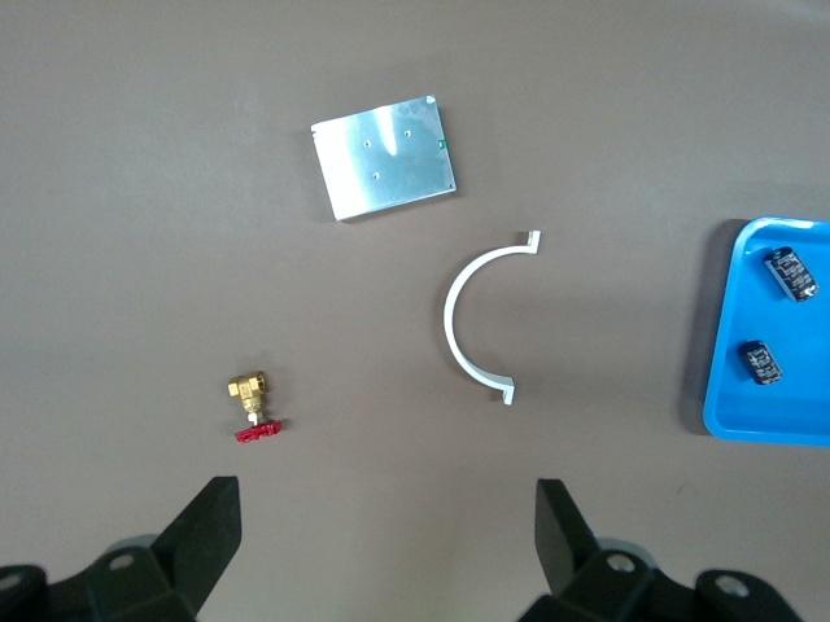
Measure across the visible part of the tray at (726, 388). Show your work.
Physical span ≈ 26.3 cm
Edge pixels: (766, 218), (766, 442)
Span in the image = 442 - 218 = 224 px
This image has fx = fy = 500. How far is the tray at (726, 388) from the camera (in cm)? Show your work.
Distance = focal length * physical span / span in the image = 500 * 26.3 / 224 = 58.7 cm
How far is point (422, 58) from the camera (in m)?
0.539
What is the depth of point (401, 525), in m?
0.624
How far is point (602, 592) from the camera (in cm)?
9.6
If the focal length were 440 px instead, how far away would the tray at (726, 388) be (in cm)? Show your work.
Distance = focal length * physical span / span in the image = 440 * 26.3 / 224 = 51.7 cm
